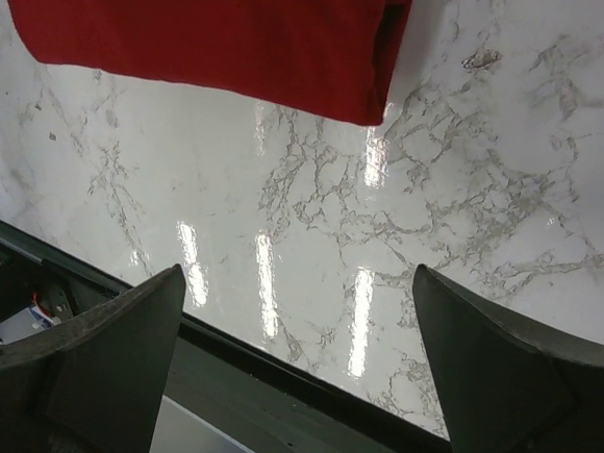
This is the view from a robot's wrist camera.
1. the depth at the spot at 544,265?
around 17.7 centimeters
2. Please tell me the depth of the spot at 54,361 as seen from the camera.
around 7.3 centimeters
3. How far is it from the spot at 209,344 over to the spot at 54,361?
around 31.0 centimeters
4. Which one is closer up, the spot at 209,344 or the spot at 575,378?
the spot at 575,378
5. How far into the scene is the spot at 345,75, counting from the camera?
around 16.3 centimeters
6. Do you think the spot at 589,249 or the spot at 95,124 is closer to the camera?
the spot at 589,249
